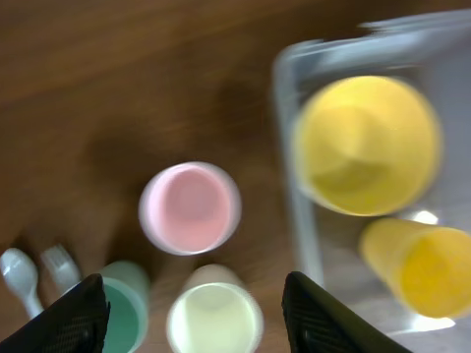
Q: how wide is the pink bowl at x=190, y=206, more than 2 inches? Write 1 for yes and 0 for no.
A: 1
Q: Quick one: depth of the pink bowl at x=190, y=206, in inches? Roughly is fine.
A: around 14 inches
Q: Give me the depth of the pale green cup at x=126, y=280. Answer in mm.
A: around 286 millimetres
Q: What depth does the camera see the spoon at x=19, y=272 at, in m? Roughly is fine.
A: around 0.36 metres
